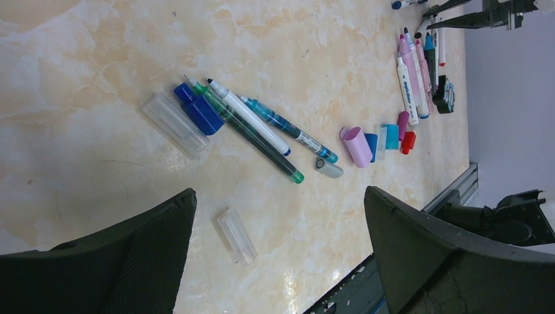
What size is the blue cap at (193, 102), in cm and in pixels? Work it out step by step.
Real size ≈ 3.3 cm
Edges: (179, 86), (217, 131)
Apparent size = √((217 - 179)² + (131 - 86)²) = 59 px
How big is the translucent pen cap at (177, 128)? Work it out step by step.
Real size ≈ 4.1 cm
Edges: (149, 100), (201, 151)
Apparent size = √((201 - 149)² + (151 - 100)²) = 73 px
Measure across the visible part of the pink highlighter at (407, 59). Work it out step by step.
Real size ≈ 10.0 cm
Edges: (400, 35), (420, 102)
Apparent size = √((420 - 400)² + (102 - 35)²) = 70 px
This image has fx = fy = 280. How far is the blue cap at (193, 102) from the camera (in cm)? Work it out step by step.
Depth = focal length × real size / apparent size = 280 × 3.3 / 59 = 15.7 cm
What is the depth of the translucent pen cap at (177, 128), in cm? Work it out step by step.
Depth = focal length × real size / apparent size = 280 × 4.1 / 73 = 15.7 cm
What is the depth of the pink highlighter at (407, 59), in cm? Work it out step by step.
Depth = focal length × real size / apparent size = 280 × 10.0 / 70 = 40.0 cm
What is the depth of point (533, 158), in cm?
65.4
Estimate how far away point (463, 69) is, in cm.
64.7
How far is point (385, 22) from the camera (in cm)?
36.2
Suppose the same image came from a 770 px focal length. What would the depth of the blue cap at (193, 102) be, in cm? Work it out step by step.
Depth = focal length × real size / apparent size = 770 × 3.3 / 59 = 43.1 cm
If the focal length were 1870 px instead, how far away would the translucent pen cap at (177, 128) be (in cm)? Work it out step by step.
Depth = focal length × real size / apparent size = 1870 × 4.1 / 73 = 105.0 cm
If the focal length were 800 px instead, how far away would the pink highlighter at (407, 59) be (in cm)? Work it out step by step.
Depth = focal length × real size / apparent size = 800 × 10.0 / 70 = 114.3 cm
